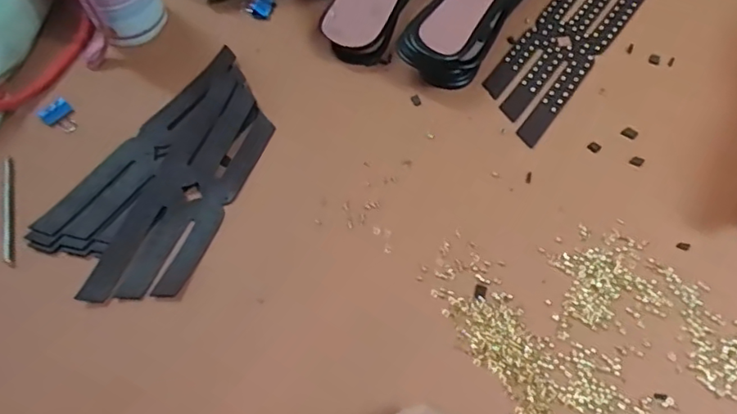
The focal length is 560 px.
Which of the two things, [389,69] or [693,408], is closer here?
[693,408]

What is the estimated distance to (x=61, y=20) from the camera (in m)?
0.511

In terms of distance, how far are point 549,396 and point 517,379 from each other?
0.022 meters

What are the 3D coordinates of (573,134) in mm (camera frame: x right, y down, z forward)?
(168, -60, 461)

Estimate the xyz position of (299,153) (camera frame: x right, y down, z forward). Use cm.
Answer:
(-5.6, -4.4, 45.8)

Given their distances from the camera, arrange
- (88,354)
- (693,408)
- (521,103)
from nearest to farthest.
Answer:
(693,408) → (88,354) → (521,103)

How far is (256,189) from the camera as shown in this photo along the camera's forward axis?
1.475 feet

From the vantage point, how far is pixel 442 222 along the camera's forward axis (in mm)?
430

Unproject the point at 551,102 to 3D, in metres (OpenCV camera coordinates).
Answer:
(0.155, -0.088, 0.475)

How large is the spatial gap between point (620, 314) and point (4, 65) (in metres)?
0.553

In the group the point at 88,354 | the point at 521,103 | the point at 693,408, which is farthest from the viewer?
the point at 521,103

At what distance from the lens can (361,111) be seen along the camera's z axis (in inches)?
18.62

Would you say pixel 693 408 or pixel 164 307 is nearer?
pixel 693 408

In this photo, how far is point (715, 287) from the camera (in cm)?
39.6

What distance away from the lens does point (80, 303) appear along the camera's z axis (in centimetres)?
41.3

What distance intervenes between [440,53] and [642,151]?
18.1cm

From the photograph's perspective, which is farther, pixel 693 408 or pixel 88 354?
pixel 88 354

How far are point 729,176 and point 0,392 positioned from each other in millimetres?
573

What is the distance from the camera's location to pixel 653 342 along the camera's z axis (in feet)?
1.255

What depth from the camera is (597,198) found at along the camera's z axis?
1.430 feet

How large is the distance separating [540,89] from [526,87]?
12mm

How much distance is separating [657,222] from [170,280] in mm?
369

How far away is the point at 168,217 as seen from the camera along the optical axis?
43.9 cm
